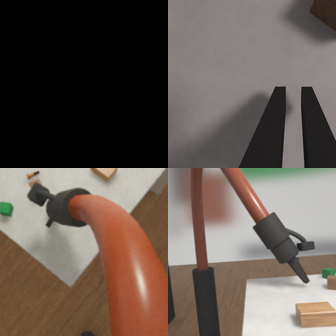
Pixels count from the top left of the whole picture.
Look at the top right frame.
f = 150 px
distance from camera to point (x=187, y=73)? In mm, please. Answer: 111 millimetres
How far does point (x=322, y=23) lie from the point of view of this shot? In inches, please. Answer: 4 inches
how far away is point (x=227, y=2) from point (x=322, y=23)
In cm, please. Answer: 7 centimetres
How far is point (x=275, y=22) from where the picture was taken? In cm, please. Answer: 10 centimetres
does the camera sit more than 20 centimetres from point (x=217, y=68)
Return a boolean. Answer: False
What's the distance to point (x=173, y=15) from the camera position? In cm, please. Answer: 11 centimetres
